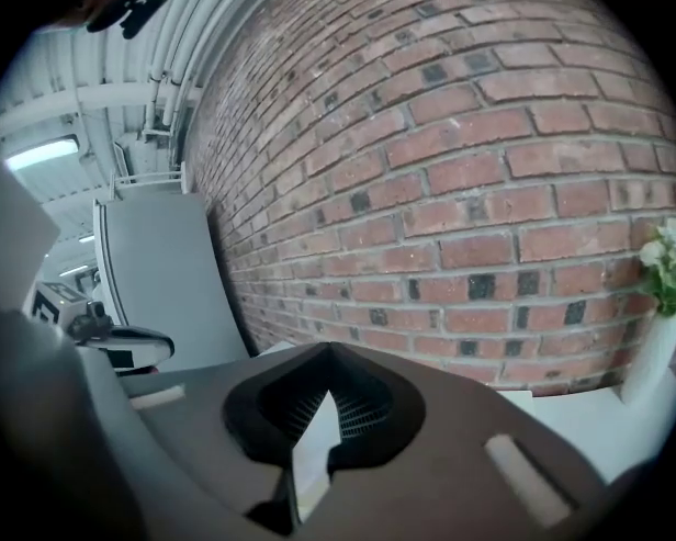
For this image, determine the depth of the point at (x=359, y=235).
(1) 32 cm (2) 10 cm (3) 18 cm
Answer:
1
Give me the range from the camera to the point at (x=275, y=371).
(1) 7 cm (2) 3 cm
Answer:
1
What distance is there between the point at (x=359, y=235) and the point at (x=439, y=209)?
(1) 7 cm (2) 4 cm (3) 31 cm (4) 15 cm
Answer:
4
